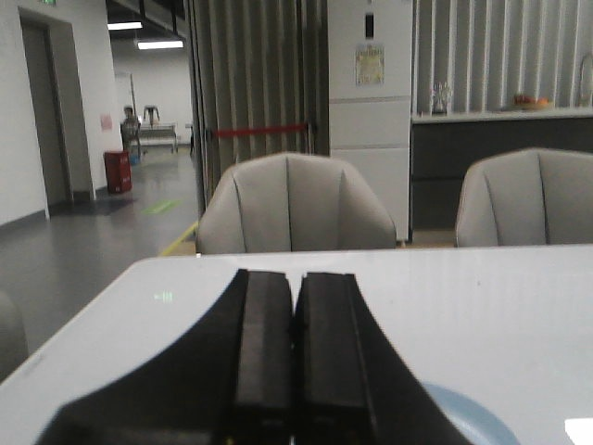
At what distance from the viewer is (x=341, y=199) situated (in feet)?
3.817

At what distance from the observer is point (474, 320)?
61.1 cm

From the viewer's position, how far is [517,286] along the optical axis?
718mm

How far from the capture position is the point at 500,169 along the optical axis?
108.6 cm

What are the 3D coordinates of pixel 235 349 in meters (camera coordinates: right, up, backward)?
(-0.011, -0.027, -0.083)

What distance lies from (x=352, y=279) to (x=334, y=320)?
2.1 centimetres

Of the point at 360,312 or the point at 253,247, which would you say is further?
the point at 253,247

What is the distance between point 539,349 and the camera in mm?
532

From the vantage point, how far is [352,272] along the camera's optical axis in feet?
2.632

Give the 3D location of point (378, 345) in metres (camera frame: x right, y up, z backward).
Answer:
(0.016, -0.028, -0.088)

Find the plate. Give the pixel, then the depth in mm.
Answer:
(473, 417), 415 mm

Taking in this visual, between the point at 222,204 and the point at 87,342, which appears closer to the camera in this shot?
the point at 87,342

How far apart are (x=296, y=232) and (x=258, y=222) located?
0.106 metres

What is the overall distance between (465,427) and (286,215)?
0.822 metres

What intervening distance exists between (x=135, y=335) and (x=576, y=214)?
98.1cm

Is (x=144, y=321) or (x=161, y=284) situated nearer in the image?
(x=144, y=321)

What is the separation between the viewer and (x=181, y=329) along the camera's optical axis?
611 mm

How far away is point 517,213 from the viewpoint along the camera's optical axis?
1069 mm
